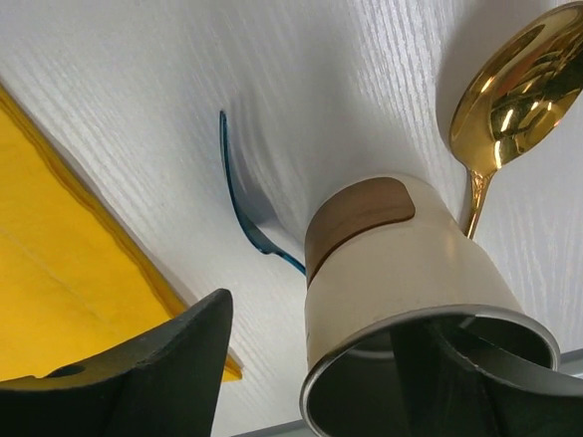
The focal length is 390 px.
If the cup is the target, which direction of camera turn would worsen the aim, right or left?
left
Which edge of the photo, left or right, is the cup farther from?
left
